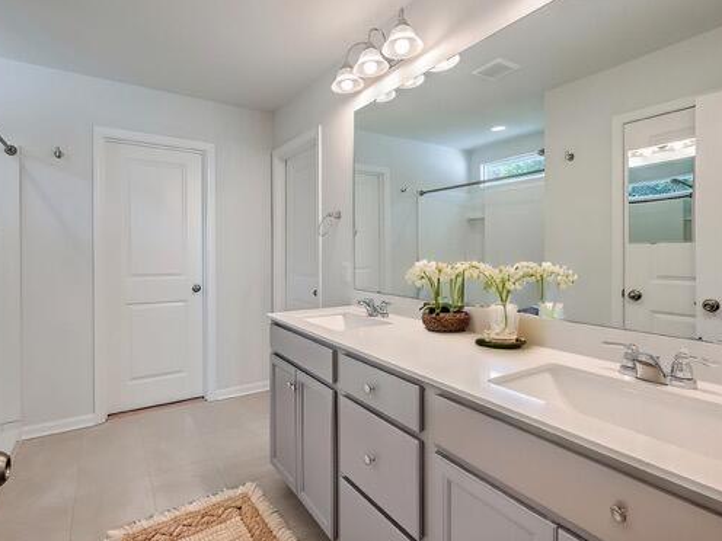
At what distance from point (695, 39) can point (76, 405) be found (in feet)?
11.2

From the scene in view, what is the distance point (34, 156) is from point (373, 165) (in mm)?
2103

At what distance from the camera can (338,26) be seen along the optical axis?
2.06 metres

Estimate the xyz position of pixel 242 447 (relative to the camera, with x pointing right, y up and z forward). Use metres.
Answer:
(-0.71, -1.05, 2.31)

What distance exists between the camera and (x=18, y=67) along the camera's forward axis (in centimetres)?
219

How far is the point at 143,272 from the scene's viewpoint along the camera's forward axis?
2.76 meters

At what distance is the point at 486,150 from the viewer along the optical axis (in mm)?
1691

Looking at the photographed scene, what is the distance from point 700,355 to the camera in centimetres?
110

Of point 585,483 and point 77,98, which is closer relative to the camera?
point 585,483

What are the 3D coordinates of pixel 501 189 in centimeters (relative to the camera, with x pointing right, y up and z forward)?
(57, 33, 165)

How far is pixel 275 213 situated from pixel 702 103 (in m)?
2.67

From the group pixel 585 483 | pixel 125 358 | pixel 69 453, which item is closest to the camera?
pixel 585 483

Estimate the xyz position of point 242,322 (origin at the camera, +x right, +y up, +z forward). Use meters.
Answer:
(-0.98, -0.42, 3.16)

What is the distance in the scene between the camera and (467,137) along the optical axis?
69.1 inches

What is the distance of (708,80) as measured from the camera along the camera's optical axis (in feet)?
3.56

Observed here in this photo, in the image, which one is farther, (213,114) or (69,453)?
(213,114)

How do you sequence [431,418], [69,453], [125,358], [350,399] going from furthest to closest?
[125,358] → [69,453] → [350,399] → [431,418]

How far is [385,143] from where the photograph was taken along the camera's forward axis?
2144 mm

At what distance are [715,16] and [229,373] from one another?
3.20 meters

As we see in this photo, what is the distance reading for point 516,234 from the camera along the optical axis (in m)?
1.60

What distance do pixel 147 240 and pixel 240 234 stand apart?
2.27 ft

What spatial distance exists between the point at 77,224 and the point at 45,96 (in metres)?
0.82

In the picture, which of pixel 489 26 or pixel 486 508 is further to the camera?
pixel 489 26
